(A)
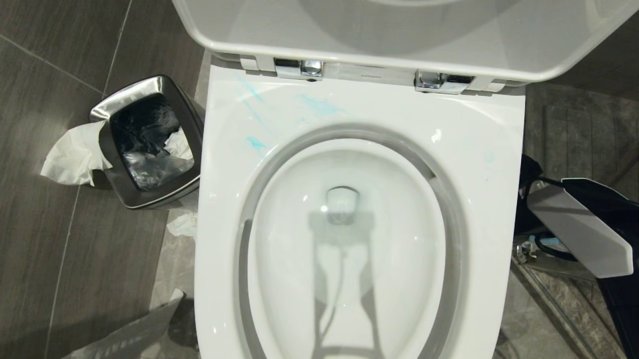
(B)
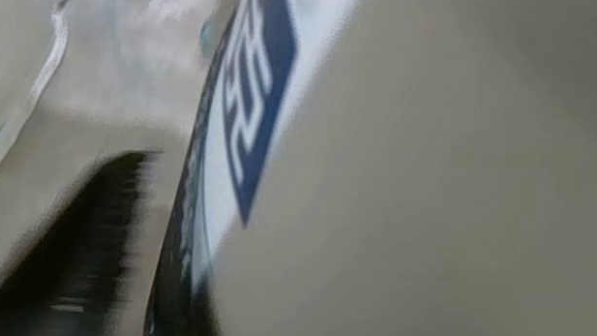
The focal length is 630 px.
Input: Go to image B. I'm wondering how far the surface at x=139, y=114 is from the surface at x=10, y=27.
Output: Somewhere around 72 millimetres.
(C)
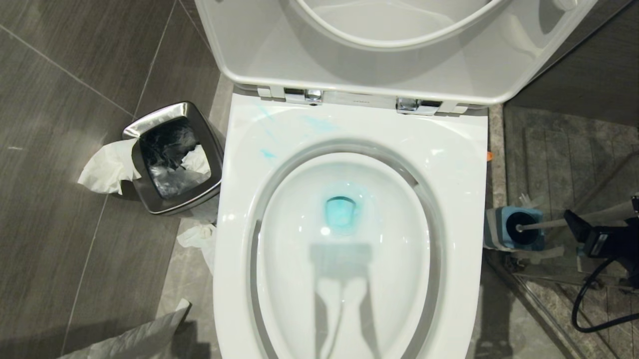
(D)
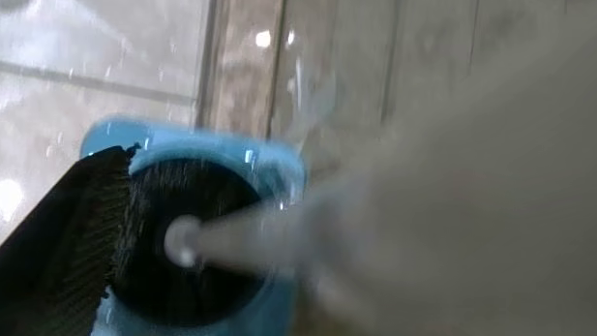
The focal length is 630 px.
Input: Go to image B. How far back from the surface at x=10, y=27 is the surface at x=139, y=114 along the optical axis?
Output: Around 50 millimetres, I think.
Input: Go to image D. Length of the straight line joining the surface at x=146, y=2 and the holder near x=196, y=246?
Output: Approximately 263 millimetres.
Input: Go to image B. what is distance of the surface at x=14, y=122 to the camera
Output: The camera is 280 millimetres from the surface at x=14, y=122.
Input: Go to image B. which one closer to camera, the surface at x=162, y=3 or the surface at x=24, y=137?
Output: It's the surface at x=24, y=137.
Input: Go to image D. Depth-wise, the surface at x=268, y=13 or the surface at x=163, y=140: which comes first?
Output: I'd say the surface at x=163, y=140.
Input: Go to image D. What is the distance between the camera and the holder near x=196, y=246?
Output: 275 millimetres or so.
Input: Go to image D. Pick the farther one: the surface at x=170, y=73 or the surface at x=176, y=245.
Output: The surface at x=170, y=73 is farther.
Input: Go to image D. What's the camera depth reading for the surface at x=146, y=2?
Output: Close to 473 millimetres.
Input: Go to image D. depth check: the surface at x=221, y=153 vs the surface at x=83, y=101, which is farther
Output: Probably the surface at x=83, y=101.
